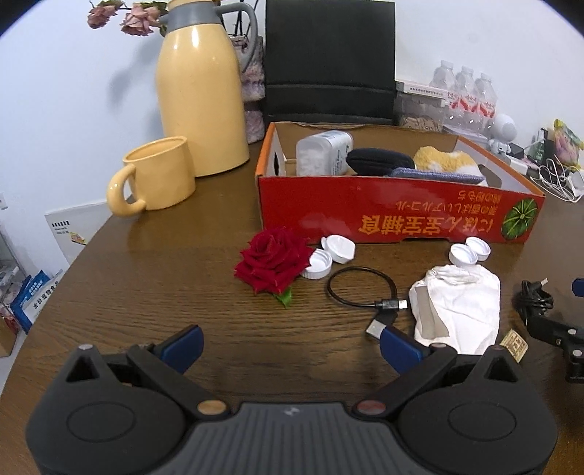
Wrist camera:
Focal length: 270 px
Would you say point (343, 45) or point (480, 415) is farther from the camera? point (343, 45)
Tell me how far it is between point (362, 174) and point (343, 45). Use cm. approximately 35 cm
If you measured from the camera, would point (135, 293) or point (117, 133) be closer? point (135, 293)
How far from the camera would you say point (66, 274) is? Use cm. approximately 24 cm
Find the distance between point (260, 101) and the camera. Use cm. approximately 48 cm
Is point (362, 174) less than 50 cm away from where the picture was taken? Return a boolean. true
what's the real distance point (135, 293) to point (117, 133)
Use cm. approximately 66 cm
